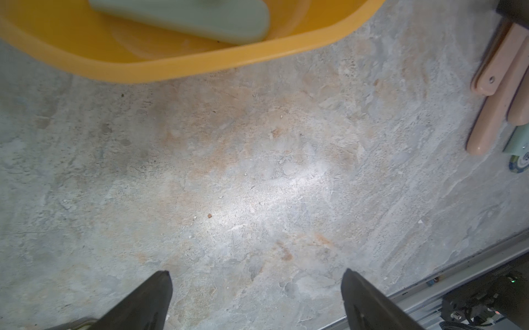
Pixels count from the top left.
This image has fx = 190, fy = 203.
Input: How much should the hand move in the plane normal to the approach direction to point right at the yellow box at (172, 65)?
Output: 30 mm left / 90 mm up.
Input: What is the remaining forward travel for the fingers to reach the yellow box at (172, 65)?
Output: 12 mm.
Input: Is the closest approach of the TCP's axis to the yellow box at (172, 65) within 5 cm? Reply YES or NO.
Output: NO.
